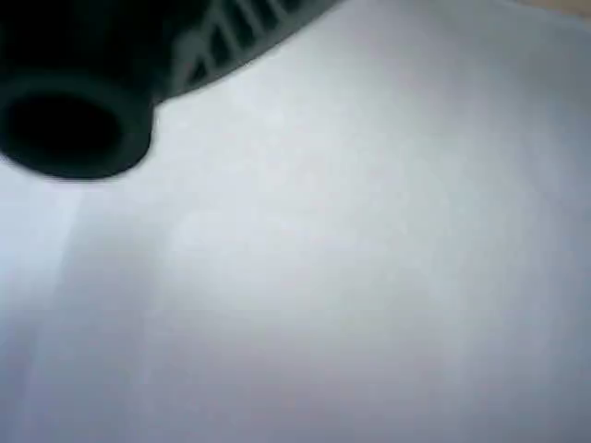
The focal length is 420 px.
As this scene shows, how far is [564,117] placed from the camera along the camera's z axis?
0.157 metres

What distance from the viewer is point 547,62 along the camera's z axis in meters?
0.149

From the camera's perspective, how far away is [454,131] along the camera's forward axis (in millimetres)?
161

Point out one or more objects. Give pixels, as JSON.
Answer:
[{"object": "held sleeve", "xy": [69, 125]}]

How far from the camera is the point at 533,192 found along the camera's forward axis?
17.2 centimetres

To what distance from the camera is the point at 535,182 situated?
0.556 feet

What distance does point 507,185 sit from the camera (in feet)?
0.560

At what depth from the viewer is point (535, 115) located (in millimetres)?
158
